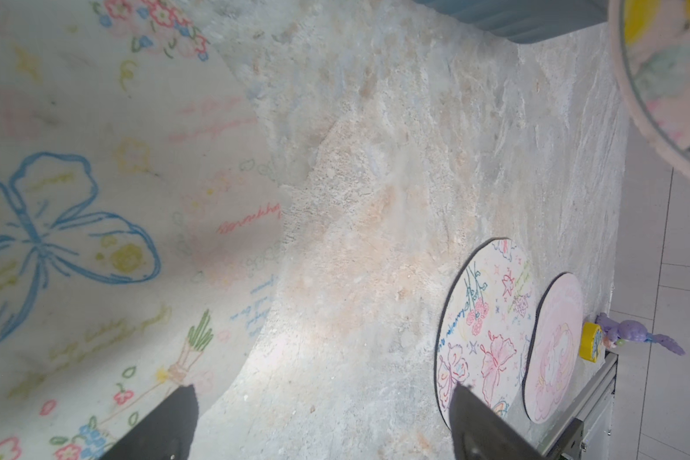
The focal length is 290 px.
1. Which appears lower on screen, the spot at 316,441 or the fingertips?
The spot at 316,441.
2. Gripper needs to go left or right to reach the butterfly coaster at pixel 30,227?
Left.
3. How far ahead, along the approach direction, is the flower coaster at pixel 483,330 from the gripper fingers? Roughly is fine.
Around 13 centimetres.
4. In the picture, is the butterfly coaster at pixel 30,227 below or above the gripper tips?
Above.
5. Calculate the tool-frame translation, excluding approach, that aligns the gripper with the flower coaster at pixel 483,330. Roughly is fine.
14 centimetres right, 11 centimetres down.
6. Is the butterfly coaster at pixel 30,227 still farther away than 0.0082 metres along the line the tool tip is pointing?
Yes.
